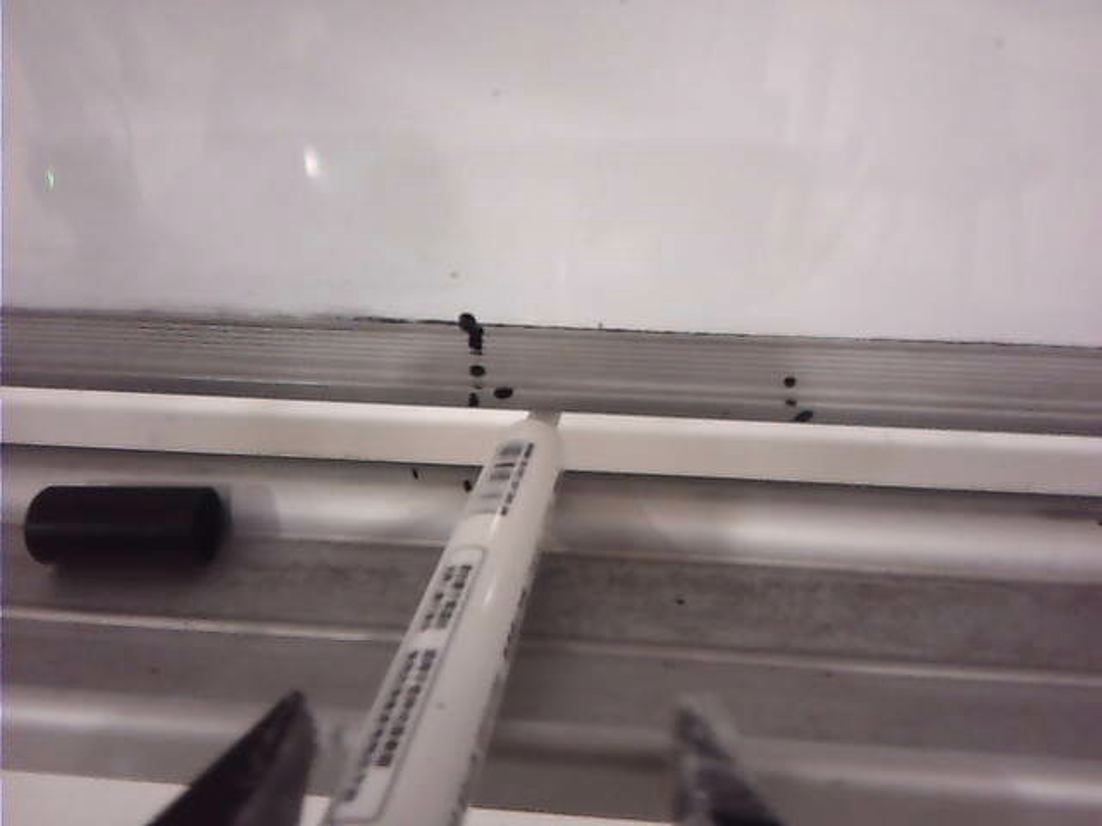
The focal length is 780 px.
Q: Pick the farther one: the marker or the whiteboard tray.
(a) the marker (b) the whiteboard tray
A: (b)
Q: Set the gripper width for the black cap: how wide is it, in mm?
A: 13 mm
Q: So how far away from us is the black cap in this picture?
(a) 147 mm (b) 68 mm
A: (a)
